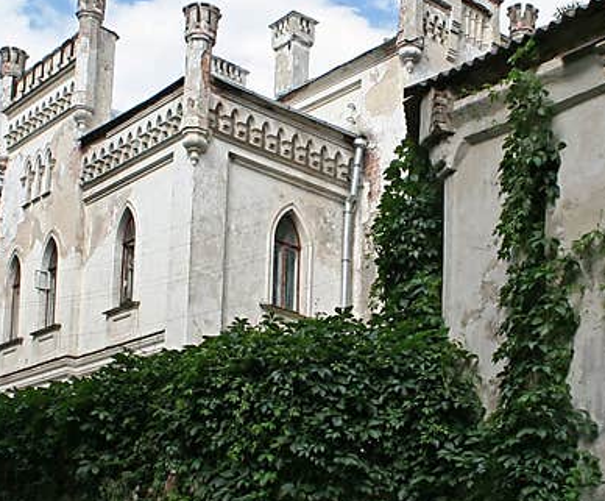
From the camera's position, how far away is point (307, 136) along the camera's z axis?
82.0 feet

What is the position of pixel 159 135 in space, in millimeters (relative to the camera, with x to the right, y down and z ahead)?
(-2440, -1983, 23858)

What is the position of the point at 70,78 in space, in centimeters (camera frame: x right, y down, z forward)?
(-440, -327, 2662)

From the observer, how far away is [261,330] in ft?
44.6

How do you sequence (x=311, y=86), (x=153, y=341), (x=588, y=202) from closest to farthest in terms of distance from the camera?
(x=588, y=202) < (x=153, y=341) < (x=311, y=86)

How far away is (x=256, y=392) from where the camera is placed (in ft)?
41.7

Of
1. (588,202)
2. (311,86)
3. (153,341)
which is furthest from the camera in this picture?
(311,86)

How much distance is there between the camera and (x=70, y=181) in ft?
85.6

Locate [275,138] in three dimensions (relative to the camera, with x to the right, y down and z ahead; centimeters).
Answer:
(-47, -198, 2429)

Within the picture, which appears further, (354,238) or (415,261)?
(354,238)

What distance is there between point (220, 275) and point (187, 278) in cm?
69

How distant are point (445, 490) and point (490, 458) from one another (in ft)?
1.92

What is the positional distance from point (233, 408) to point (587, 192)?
382 cm

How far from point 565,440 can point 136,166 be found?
1391 cm

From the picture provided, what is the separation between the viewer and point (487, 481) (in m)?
12.2

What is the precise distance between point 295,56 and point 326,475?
1746cm

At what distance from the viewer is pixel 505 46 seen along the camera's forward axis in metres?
13.4

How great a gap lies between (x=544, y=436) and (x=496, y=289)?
1.90 m

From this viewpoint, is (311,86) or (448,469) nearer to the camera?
(448,469)

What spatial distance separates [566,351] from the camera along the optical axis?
39.6 ft

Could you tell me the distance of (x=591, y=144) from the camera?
40.7 feet

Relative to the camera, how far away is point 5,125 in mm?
28448
